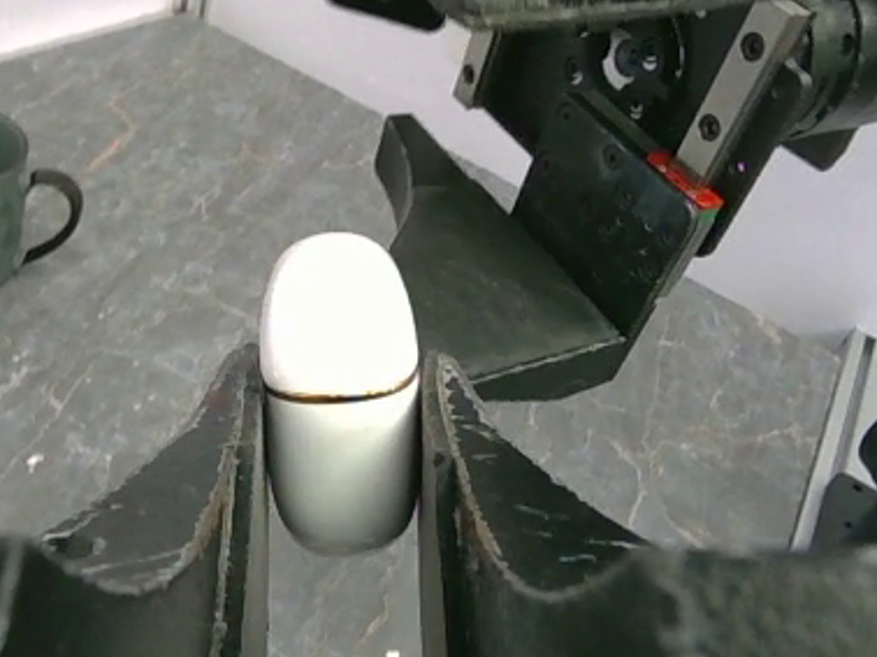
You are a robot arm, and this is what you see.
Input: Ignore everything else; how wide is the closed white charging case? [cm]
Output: 2.1
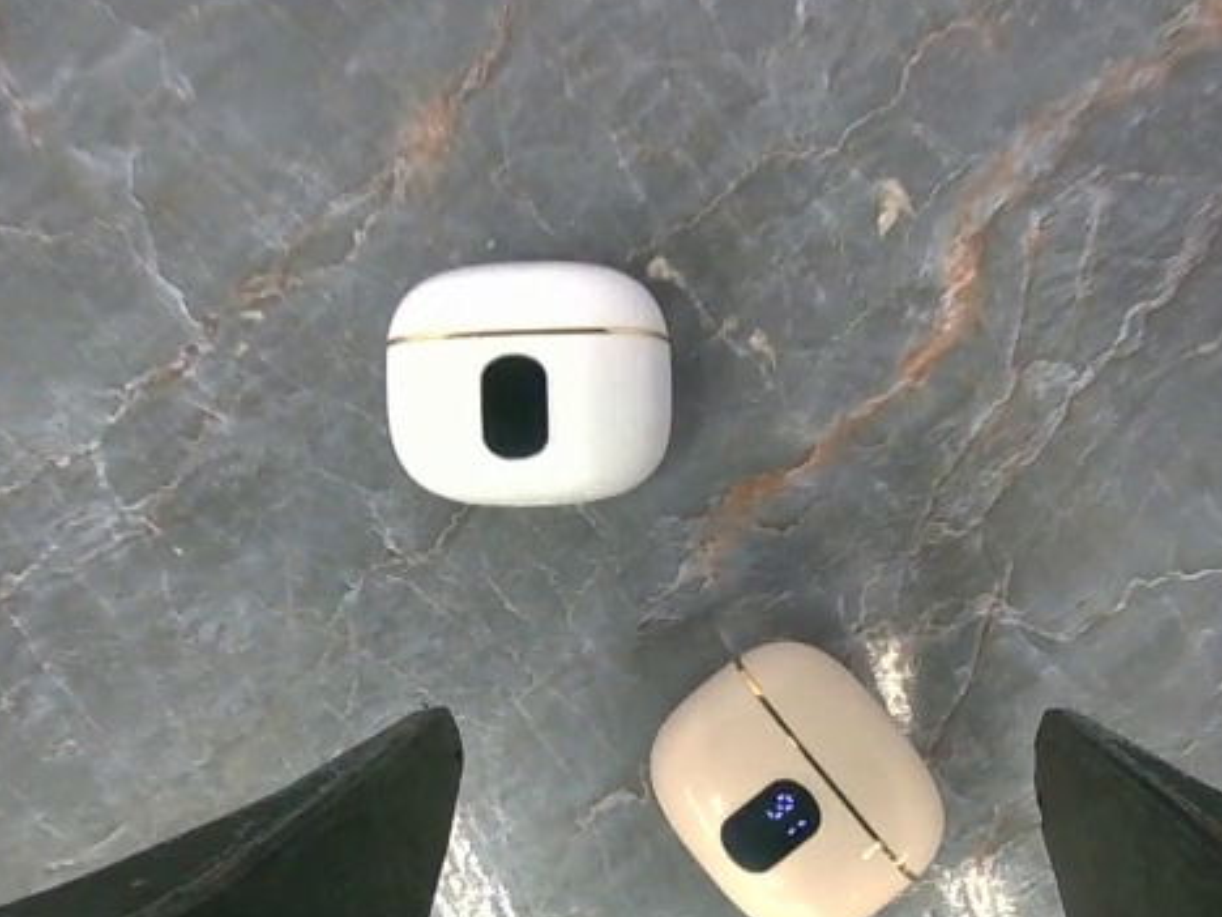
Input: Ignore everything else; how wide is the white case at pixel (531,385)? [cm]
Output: 5.2
